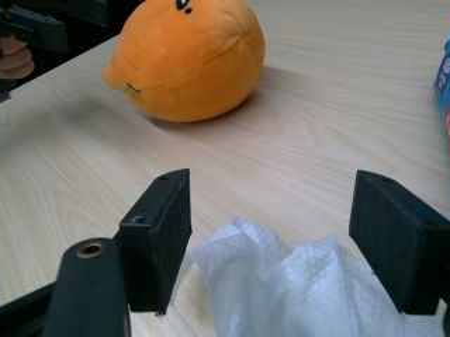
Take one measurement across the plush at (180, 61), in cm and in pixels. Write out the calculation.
Real size ≈ 13.6 cm
Edges: (110, 61), (263, 61)
Apparent size = 263 - 110 = 153 px
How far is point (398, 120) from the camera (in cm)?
23.3
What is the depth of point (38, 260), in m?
0.22
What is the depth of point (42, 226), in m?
0.25
